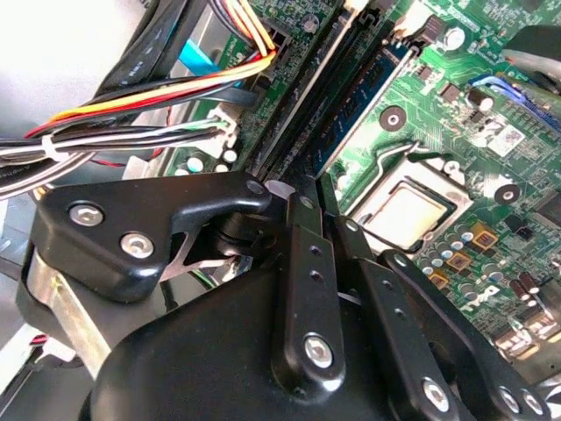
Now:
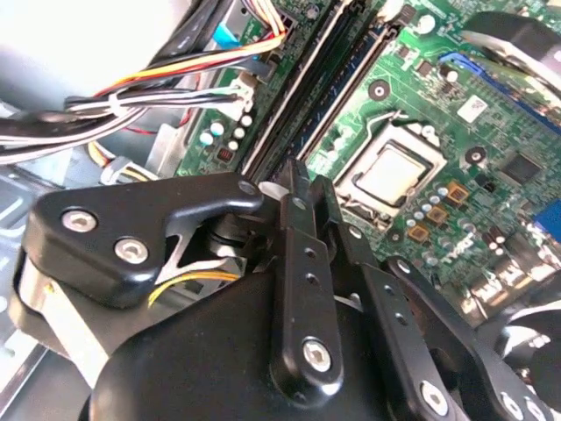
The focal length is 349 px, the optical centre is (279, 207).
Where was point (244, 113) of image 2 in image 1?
[226, 148]
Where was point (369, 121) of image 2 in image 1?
[380, 155]
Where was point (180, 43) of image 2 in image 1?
[131, 70]
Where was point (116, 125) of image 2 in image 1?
[58, 171]
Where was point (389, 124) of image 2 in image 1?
[405, 158]
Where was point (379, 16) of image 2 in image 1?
[396, 29]
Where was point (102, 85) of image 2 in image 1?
[60, 109]
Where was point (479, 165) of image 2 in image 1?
[510, 205]
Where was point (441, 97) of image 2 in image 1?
[468, 127]
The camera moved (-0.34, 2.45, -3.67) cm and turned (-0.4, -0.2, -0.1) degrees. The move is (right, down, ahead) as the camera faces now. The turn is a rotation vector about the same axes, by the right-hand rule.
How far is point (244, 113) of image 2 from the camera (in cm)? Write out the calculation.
In image 1: (226, 148)
Lens distortion: small
With the camera's turn undone = (226, 148) rotated by (0.4, 0.2, 0.1) degrees = (227, 145)
Parallax in y = 145 - 113 = 32 px
Pixels from centre = 145 - 207 = -62 px
Depth = (focal length * move down - pixels from centre * move ahead) / parallax = (349 * 2.45 - (-62) * (-3.67)) / 32 = (855.05 - 227.54) / 32 = 627.51 / 32 = 19.6 cm
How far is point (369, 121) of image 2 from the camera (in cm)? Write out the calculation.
In image 1: (380, 155)
Lens distortion: small
With the camera's turn undone = (380, 155) rotated by (0.4, 0.2, 0.1) degrees = (382, 153)
Parallax in y = 153 - 121 = 32 px
Pixels from centre = 153 - 207 = -54 px
Depth = (focal length * move down - pixels from centre * move ahead) / parallax = (349 * 2.45 - (-54) * (-3.67)) / 32 = (855.05 - 198.18) / 32 = 656.87 / 32 = 20.5 cm
